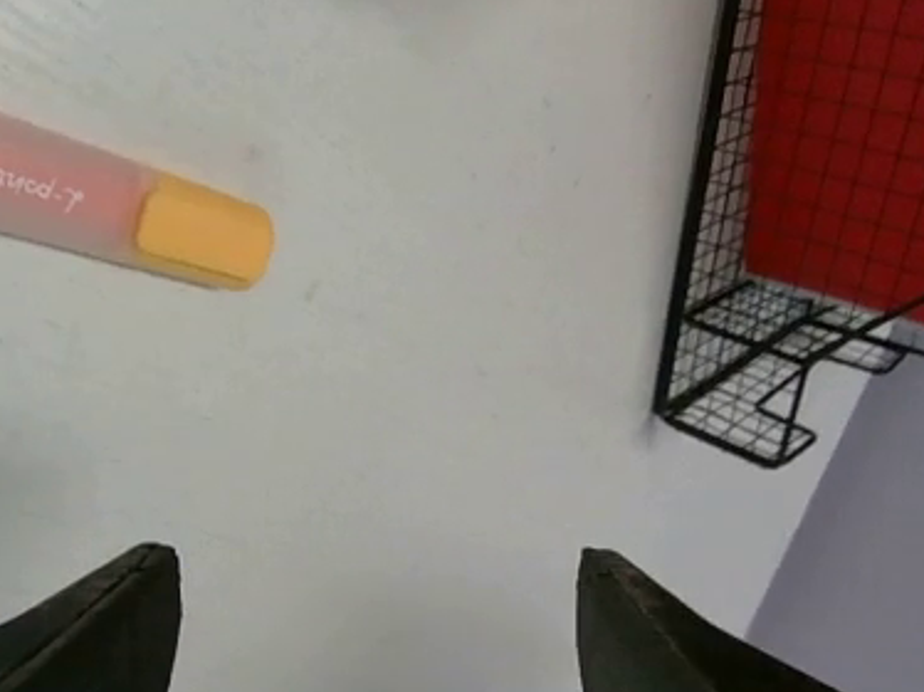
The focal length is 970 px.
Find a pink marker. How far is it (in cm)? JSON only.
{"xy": [11, 164], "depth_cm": 19.9}
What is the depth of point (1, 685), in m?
0.09
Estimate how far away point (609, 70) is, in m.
0.37
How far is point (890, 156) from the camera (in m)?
0.42
